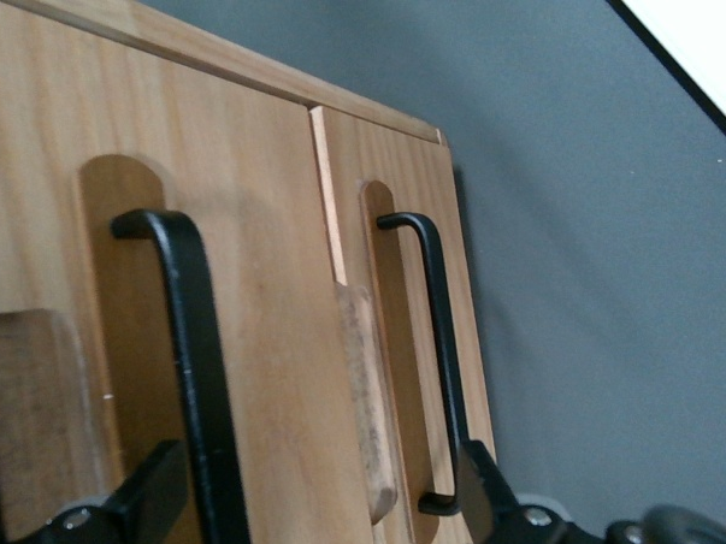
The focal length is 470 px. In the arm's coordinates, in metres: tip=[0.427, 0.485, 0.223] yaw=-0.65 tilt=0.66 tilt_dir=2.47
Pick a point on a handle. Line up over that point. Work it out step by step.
Handle: at (176, 237)
Where the gripper would land: (317, 448)
Offset right in the image ≈ -0.020 m
Offset up in the image ≈ 0.070 m
Image right, in the arm's axes = (cos(yaw), sin(yaw)) = (cos(-0.65), sin(-0.65)) = (0.796, -0.605)
Image up, in the arm's axes = (-sin(yaw), cos(yaw)) = (0.605, 0.796)
Move = offset right · image right + offset up · image up = -0.020 · (0.796, -0.605) + 0.070 · (0.605, 0.796) = (0.026, 0.068) m
Target = tip + move = (0.427, 0.485) + (0.026, 0.068) = (0.453, 0.553) m
Distance to move = √(0.026² + 0.068²) = 0.073 m
Lined up to begin with (within 0.02 m)? 0.073 ≥ 0.02, so no
